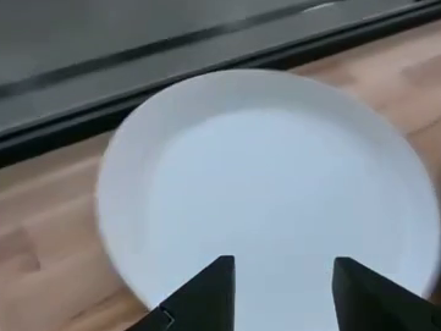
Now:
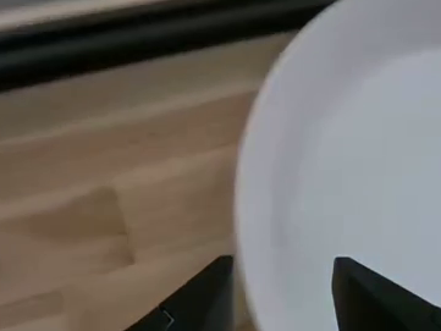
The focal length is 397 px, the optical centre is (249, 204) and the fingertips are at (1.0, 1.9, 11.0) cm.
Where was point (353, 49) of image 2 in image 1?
[172, 120]
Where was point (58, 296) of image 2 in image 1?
out of view
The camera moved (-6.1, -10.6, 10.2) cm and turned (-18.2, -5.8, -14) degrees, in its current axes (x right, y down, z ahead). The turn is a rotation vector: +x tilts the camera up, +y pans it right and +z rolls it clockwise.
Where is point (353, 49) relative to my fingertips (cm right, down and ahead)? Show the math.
Same point in image 1: (172, 120)
Lens distortion: small
With the camera's turn undone = (172, 120) rotated by (18.2, 5.8, 14) degrees = (247, -37)
Shift in x = 247 − 353 = -106 px
Pixels from centre = 247 − 249 = -2 px
Depth = (focal length × move right − pixels from centre × move ahead) ÷ shift = (397 × (-6.1) − (-2) × 10.2) ÷ (-106) = (-2421.7 − (-20.4)) ÷ (-106) = -2401.3 ÷ (-106) = 22.7 cm
Right of the camera = (x − centre x) × depth ÷ focal length = (353 − 249) × 22.7 ÷ 397 = 5.9 cm
Down from the camera = (y − centre y) × depth ÷ focal length = (49 − 204) × 22.7 ÷ 397 = -8.9 cm
From the fingertips = (right, down, depth) − fingertips = (5.9, -8.9, 22.7) − (1.0, 1.9, 11.0) = (4.9, -10.8, 11.7) cm
Between the fingers? no
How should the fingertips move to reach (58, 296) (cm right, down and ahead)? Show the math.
Same point in image 1: out of view, so can't triangulate
Depth by eye ≈ 17.9 cm
Right of the camera = (x − centre x) × depth ÷ focal length = (58 − 249) × 17.9 ÷ 397 = -8.6 cm
Down from the camera = (y − centre y) × depth ÷ focal length = (296 − 204) × 17.9 ÷ 397 = 4.1 cm
From the fingertips = (right, down, depth) − fingertips = (-8.6, 4.1, 17.9) − (1.0, 1.9, 11.0) = (-9.6, 2.2, 6.9) cm
Between the fingers? no
